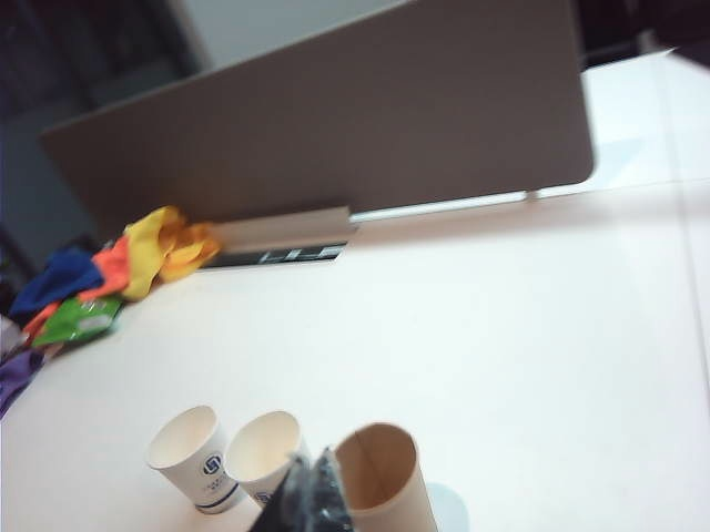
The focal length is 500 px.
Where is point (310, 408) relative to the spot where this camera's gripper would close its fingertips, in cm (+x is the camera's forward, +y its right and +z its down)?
(48.9, -5.0, 13.0)

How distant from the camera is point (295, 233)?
3.325 feet

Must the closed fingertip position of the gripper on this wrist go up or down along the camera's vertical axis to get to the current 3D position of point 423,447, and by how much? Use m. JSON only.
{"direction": "down", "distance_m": 0.138}

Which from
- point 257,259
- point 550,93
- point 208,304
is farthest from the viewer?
point 257,259

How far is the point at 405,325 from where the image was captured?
0.657 m

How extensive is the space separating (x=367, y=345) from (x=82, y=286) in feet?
2.122

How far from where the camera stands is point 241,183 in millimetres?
1029

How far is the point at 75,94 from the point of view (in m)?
2.842

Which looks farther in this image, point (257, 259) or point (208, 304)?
point (257, 259)

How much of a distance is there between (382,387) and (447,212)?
0.416m

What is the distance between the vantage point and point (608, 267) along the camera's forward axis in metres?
0.617

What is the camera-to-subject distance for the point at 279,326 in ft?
2.500

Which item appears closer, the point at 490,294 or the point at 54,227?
the point at 490,294

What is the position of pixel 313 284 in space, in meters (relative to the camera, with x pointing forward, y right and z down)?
(0.838, -0.080, 0.033)

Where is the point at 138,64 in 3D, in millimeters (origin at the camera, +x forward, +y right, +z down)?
(2958, -1302, -1166)

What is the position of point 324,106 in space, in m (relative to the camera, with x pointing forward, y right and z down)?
(0.854, -0.062, -0.267)

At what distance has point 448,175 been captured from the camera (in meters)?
0.847

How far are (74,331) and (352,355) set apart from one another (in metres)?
0.581

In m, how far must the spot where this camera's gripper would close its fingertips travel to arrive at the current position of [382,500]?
0.372

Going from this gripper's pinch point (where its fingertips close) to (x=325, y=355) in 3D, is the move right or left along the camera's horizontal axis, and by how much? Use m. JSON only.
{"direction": "left", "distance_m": 0.038}

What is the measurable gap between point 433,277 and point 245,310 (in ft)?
1.055

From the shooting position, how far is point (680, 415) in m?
0.425

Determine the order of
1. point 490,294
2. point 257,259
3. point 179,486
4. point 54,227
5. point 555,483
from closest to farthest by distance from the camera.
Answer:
point 555,483
point 179,486
point 490,294
point 257,259
point 54,227

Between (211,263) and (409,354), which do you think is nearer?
(409,354)

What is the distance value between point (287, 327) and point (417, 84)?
1.372 feet

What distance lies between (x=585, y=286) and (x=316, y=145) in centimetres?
52.0

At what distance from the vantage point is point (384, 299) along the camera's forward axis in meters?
0.726
